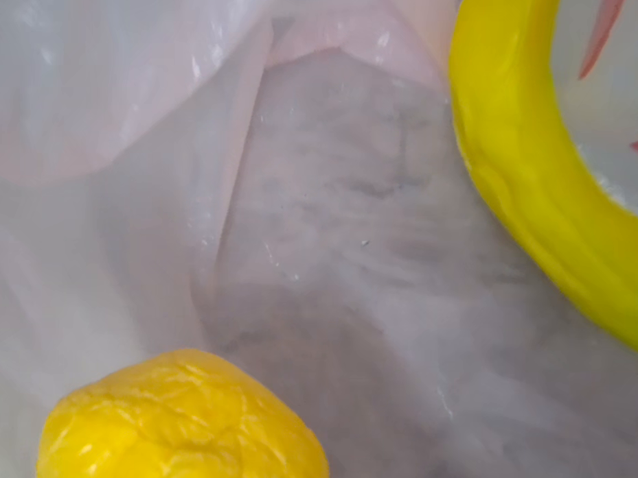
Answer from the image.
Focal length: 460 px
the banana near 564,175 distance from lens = 181 millimeters
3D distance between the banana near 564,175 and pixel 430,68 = 89 millimeters
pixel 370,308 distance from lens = 204 millimeters
